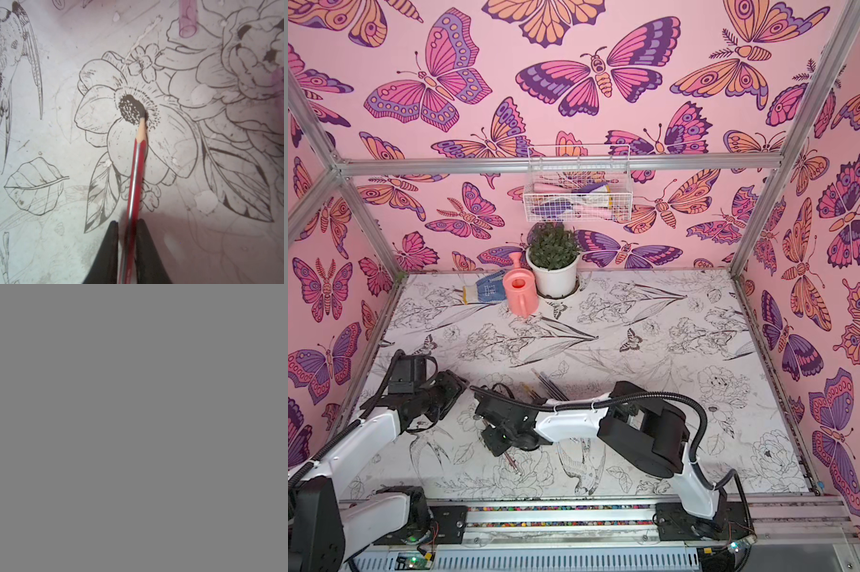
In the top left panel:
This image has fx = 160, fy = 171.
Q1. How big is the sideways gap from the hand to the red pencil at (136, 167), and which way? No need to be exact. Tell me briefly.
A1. Around 6 millimetres to the right.

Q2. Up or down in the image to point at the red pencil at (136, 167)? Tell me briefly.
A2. In the picture, up.

